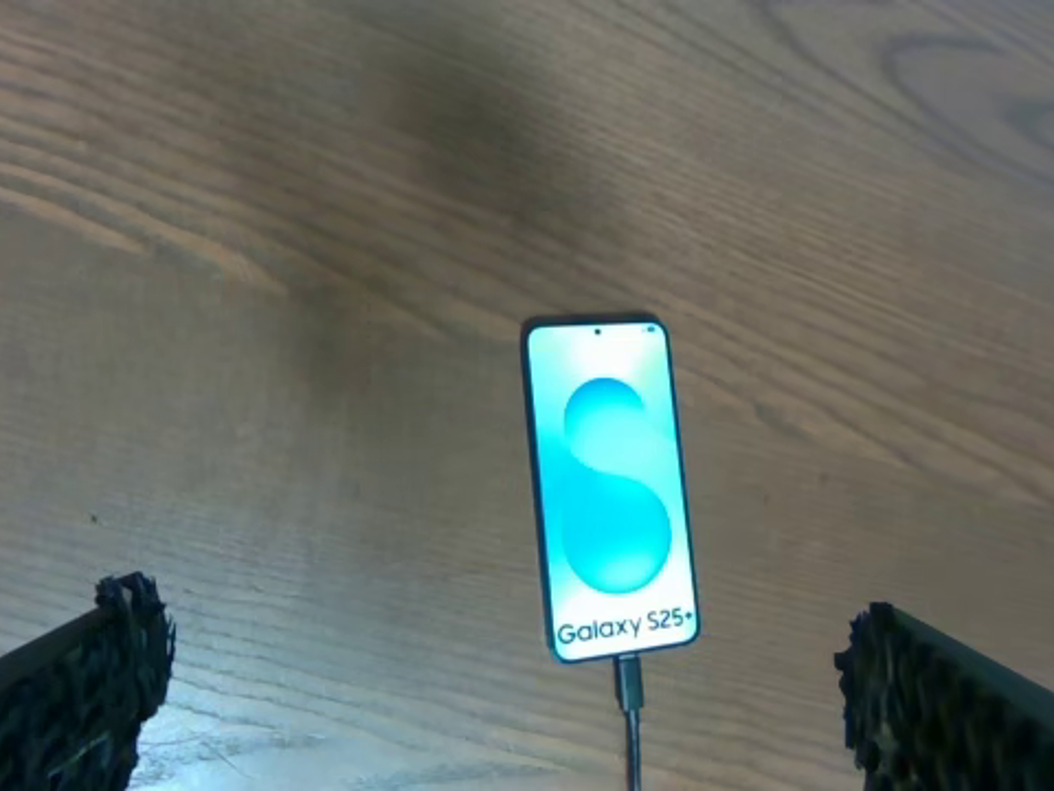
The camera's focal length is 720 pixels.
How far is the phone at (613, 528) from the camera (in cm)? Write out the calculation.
True span ≈ 15.9 cm
Endpoints: (594, 316), (625, 653)
Apparent span = sqrt((625 - 594)^2 + (653 - 316)^2) = 338 px
Distance = focal length * true span / apparent span = 720 * 15.9 / 338 = 33.9 cm
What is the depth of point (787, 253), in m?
0.392
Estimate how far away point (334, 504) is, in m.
0.312
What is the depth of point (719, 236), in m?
0.382
